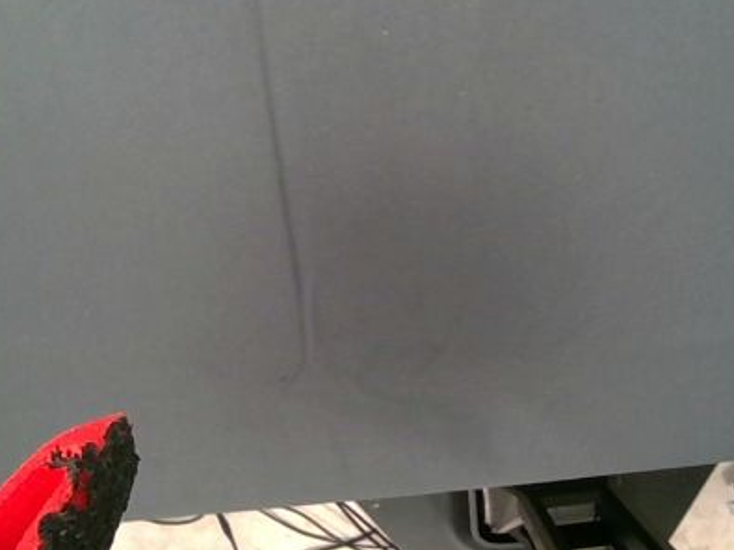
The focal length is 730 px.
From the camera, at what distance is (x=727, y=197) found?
0.286 metres

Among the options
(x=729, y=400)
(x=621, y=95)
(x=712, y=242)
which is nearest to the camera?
(x=621, y=95)

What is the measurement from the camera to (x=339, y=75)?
267 millimetres

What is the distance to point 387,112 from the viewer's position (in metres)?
0.272

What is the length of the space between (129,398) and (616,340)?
211 millimetres

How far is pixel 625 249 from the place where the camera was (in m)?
0.293

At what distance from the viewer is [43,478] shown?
0.079 meters

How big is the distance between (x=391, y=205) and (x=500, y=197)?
0.043 metres

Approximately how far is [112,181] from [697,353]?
0.252 metres

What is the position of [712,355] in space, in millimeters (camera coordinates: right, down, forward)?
(150, 35, 311)

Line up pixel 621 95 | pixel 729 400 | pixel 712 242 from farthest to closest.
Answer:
pixel 729 400
pixel 712 242
pixel 621 95

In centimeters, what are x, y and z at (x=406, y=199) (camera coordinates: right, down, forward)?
(1.5, -2.9, 28.4)

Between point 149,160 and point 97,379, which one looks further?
point 97,379

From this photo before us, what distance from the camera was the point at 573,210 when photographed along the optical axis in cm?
28.7

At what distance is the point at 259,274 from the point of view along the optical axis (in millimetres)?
294

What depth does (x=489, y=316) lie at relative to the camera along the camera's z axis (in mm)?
303

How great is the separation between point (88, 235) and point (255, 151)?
0.075 m

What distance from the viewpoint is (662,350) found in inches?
12.20

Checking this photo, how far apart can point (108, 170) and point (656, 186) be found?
0.698 feet

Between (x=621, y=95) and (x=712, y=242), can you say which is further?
(x=712, y=242)

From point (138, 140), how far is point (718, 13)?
0.716 feet

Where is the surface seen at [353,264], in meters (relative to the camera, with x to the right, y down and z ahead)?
(-0.005, -0.004, 0.293)

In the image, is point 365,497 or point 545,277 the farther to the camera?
point 365,497
